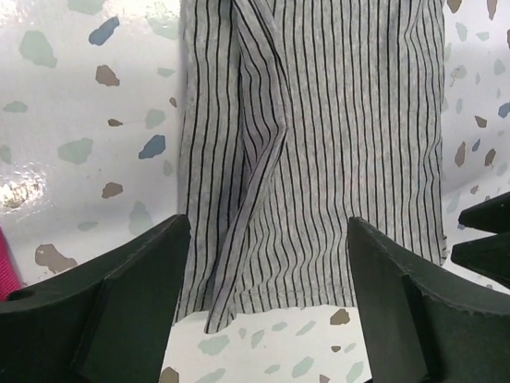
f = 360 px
The forward distance from the fingertips along the gripper's pointing direction to the striped cloth at (313, 38) is 4 inches.
Horizontally, the pink cloth at (1, 277) is offset from the gripper to the left.
The left/right gap between the gripper fingers and the striped cloth at (313, 38) measures 1 inch to the right.
